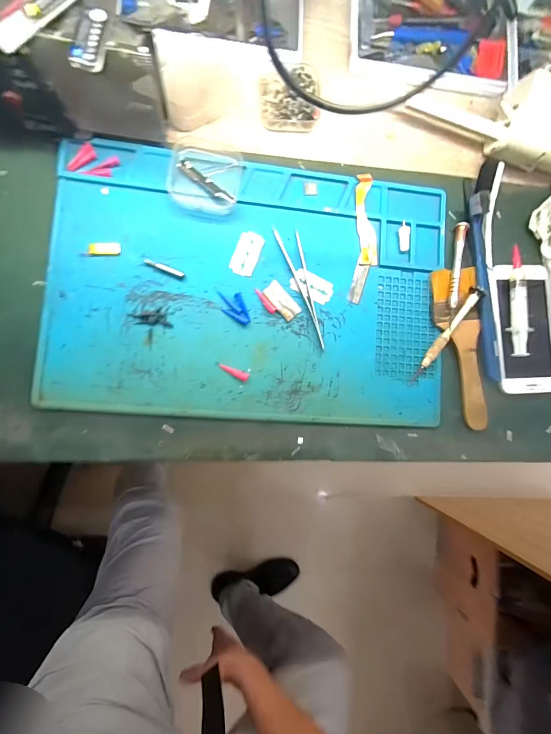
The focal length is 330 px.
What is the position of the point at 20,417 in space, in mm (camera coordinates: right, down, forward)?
(-221, 44, 284)

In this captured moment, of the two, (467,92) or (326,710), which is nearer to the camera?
(467,92)

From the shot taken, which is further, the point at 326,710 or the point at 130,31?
the point at 326,710

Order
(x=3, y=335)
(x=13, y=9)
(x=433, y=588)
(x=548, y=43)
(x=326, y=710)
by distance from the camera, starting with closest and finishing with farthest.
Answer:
(x=13, y=9), (x=3, y=335), (x=548, y=43), (x=326, y=710), (x=433, y=588)

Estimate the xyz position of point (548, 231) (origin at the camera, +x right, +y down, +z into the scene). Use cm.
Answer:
(29.0, -14.4, 34.7)

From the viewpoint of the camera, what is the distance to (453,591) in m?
1.028

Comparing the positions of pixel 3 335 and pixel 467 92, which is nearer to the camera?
pixel 3 335

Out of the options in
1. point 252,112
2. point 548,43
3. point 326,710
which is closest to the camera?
point 252,112

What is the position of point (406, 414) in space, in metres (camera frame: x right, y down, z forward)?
(0.130, 0.047, 0.324)

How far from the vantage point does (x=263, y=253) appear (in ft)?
1.040

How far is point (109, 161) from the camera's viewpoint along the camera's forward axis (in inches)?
11.89

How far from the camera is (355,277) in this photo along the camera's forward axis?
32.8 cm

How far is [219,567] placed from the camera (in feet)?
3.316

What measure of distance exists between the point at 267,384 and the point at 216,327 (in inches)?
2.85

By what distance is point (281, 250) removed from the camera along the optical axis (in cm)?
31.8

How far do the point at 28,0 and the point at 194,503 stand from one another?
105.8cm

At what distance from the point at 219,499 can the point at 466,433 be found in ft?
2.930

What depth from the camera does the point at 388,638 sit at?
119.4 cm

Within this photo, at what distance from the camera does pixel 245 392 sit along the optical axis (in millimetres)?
307

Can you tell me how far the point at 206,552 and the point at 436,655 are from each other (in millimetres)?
854

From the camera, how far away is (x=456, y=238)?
1.114ft

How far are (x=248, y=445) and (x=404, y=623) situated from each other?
132.5 cm

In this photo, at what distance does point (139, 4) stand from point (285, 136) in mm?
181
